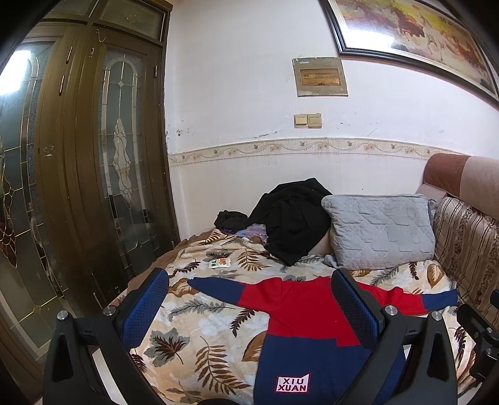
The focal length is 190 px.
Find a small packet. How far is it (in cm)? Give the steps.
Pixel: (224, 262)
Opposite edges: (208, 264), (230, 261)
Size in the image = √((230 − 208)² + (264 − 261)²) = 22 px
True size ≈ 10.3 cm
Depth = focal length × true size / size in the image = 190 × 10.3 / 22 = 89.0 cm
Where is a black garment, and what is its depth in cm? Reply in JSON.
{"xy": [293, 217], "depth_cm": 95.7}
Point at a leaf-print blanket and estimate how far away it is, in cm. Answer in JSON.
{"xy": [200, 348], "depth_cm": 42.1}
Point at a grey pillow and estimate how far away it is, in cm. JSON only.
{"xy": [378, 232], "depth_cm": 71.3}
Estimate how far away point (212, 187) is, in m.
1.404
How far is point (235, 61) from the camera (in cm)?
105.1
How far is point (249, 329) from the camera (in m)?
0.497
